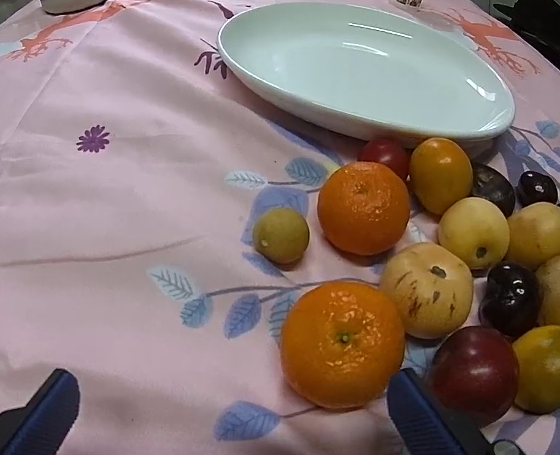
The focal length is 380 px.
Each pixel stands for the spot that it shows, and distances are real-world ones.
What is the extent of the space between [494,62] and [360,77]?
23.5 centimetres

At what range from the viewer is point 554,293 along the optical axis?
14.8cm

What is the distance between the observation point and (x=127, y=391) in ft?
0.412

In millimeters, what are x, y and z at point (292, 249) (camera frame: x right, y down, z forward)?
(6, 10, 169)

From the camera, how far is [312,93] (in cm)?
27.5

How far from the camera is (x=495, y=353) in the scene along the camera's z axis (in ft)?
0.394

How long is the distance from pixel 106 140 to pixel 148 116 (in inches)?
1.45

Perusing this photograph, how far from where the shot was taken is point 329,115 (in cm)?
21.4

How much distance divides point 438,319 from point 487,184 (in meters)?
0.115

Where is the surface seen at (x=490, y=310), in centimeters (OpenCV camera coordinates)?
(10.1, 3.6, 15.5)

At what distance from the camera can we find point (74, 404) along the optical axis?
0.092m

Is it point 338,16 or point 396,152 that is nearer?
point 396,152

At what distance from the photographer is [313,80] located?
0.289 meters

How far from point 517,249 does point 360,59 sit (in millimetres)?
235

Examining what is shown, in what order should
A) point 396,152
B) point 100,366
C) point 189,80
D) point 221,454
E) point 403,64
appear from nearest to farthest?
point 221,454
point 100,366
point 396,152
point 189,80
point 403,64

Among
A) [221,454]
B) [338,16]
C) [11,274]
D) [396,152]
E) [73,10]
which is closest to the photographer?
[221,454]

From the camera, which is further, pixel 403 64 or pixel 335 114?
pixel 403 64

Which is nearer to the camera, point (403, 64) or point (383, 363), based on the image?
point (383, 363)

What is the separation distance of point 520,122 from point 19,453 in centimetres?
40.8

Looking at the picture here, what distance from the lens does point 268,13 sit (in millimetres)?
337

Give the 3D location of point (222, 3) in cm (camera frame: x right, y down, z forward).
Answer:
(-6.7, -30.2, 43.9)

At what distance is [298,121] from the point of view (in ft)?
0.845

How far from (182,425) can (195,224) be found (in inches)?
3.98
